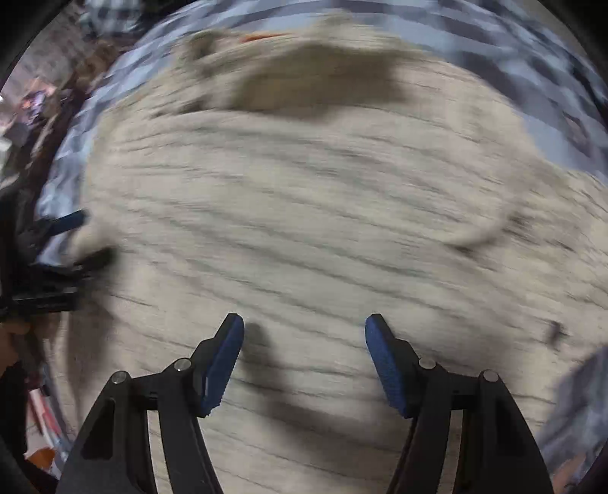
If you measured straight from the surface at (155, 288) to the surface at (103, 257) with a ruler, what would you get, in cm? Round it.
about 11 centimetres
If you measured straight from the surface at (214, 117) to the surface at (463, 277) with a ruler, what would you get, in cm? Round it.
about 26 centimetres
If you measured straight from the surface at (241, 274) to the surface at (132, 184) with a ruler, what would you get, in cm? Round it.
about 18 centimetres
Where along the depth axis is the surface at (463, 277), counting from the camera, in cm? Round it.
about 12 centimetres
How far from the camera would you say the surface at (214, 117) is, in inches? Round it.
about 8 inches
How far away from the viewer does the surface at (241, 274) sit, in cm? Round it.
about 16 centimetres
